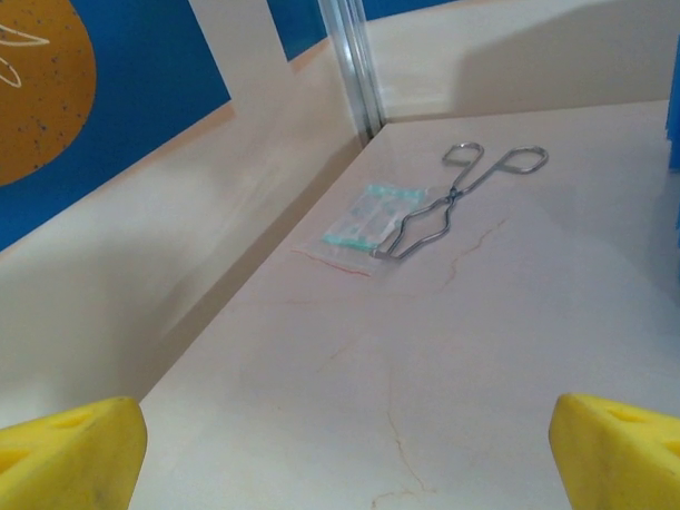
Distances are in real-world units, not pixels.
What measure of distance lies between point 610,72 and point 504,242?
29.1 cm

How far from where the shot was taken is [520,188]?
395 millimetres

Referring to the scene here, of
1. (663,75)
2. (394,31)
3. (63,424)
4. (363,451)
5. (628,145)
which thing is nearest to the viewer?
(63,424)

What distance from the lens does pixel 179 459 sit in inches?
10.56

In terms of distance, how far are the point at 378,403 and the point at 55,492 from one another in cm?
20.9

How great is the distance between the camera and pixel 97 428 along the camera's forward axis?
0.078 metres

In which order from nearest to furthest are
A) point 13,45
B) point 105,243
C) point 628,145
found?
point 13,45
point 105,243
point 628,145

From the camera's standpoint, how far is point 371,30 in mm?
571

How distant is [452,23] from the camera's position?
52.1 centimetres

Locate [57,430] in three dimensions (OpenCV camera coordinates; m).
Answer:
(-0.050, 0.031, 0.076)

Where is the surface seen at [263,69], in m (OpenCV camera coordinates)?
(-0.082, -0.197, 0.464)

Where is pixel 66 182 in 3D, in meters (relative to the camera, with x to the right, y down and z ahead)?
(-0.193, -0.051, 0.306)

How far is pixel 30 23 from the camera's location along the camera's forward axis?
0.279 m

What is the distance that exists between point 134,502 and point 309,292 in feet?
0.606

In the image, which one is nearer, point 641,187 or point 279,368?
point 279,368

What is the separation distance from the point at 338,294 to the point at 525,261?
14.2 cm

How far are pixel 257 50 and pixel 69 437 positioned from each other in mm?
455

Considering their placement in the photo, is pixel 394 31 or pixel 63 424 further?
pixel 394 31

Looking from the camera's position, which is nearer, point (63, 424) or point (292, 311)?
point (63, 424)

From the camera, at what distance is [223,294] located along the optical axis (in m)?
0.440

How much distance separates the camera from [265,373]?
305mm

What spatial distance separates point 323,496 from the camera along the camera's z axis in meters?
0.224

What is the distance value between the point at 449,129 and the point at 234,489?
45.3 centimetres
